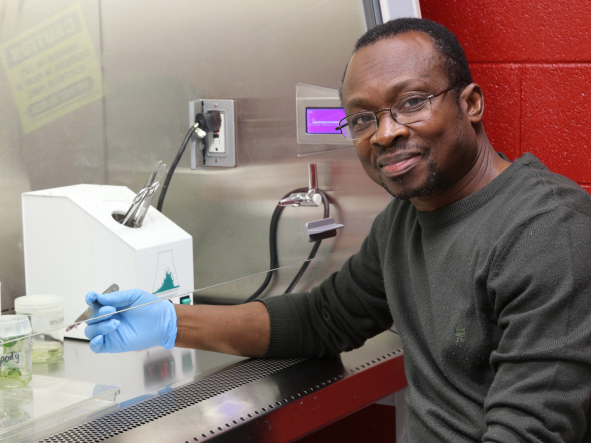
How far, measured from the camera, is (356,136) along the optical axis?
118 cm

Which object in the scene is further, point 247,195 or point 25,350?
point 247,195

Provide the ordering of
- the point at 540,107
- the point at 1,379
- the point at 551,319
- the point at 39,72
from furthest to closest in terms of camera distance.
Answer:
1. the point at 540,107
2. the point at 39,72
3. the point at 1,379
4. the point at 551,319

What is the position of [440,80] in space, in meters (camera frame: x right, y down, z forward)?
(0.23, -0.22, 1.12)

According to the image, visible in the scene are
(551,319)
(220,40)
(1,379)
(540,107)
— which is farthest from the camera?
(540,107)

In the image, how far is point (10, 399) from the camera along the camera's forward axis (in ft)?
3.64

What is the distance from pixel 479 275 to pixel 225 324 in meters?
0.54

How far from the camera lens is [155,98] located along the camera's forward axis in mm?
1515

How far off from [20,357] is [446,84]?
783 mm

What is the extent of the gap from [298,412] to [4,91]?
0.79 metres

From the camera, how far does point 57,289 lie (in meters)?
1.22

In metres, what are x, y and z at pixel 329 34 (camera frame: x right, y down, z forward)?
(0.08, -0.47, 1.78)

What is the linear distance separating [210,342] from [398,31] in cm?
67

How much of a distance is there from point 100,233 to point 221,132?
51 centimetres

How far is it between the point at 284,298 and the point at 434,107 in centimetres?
54

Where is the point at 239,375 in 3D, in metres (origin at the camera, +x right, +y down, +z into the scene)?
(-0.11, 0.30, 1.37)

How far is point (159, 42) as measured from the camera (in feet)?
4.98

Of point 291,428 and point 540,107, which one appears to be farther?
point 540,107

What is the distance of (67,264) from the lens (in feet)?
4.05

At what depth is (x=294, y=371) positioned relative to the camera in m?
1.39

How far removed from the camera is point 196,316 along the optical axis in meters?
1.36

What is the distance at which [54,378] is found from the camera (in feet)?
3.91

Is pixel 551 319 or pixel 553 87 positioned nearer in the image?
pixel 551 319
